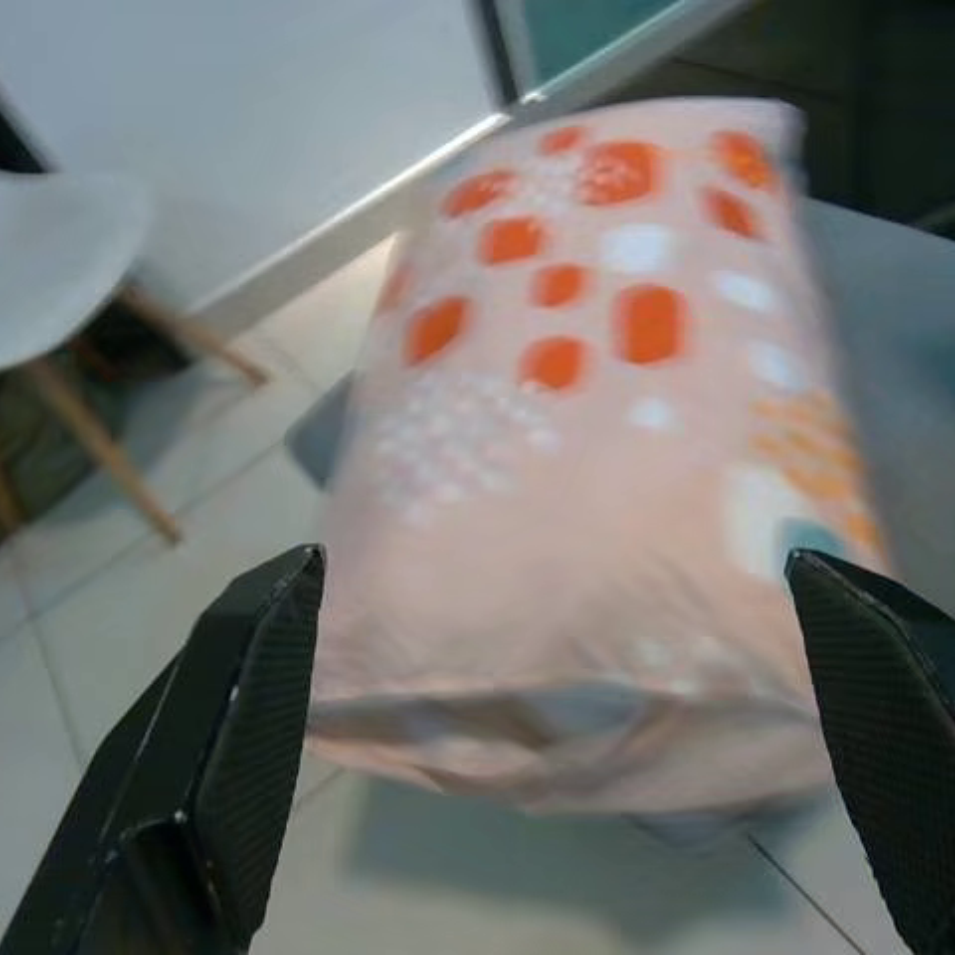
| estimated width of the pillow | 36 cm |
| the pillow camera distance | 51 cm |
